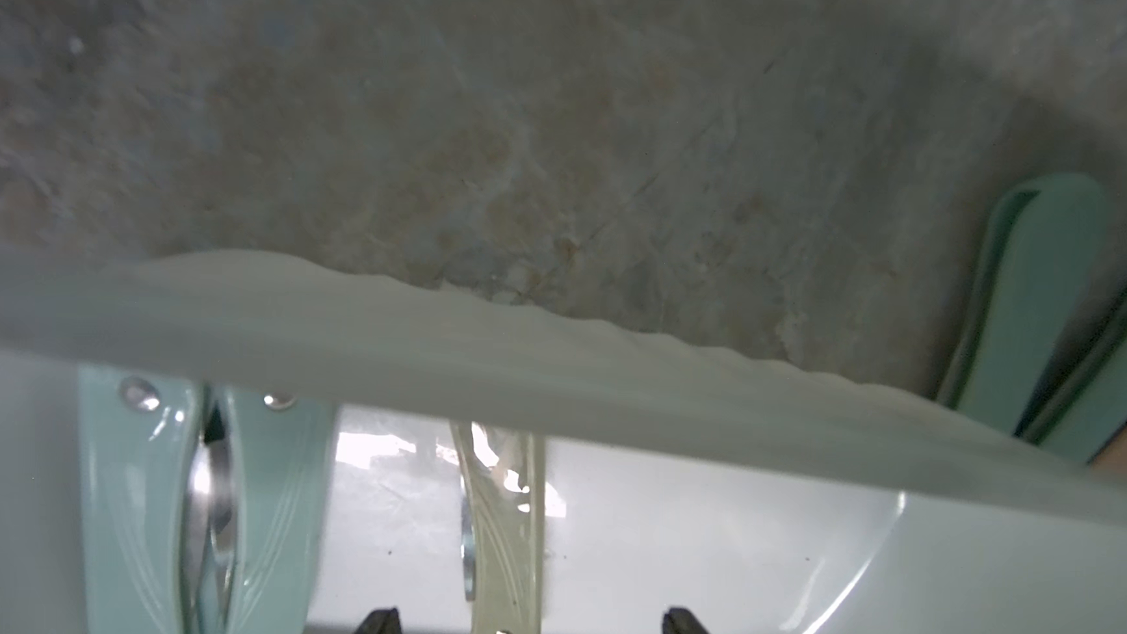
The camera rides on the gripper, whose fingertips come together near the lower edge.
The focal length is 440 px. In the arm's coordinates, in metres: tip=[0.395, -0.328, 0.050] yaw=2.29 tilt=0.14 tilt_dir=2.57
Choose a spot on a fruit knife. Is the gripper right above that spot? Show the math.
Fruit knife: at (509, 545)
Where the gripper would land: (511, 518)
Gap right in the image ~ -0.002 m
Gap up in the image ~ -0.009 m
Image right, in the arm's axes = (cos(yaw), sin(yaw)) = (cos(2.29), sin(2.29)) = (-0.659, 0.752)
Image up, in the arm's axes = (-sin(yaw), cos(yaw)) = (-0.752, -0.659)
Move = gap right * image right + gap up * image up = -0.002 * (-0.659, 0.752) + (-0.009) * (-0.752, -0.659) = (0.008, 0.004) m
New position = tip + move = (0.395, -0.328) + (0.008, 0.004) = (0.403, -0.324) m
Distance to move = sqrt(0.008**2 + 0.004**2) = 0.009 m
Lined up (within 0.02 m)? 0.009 < 0.02, so yes
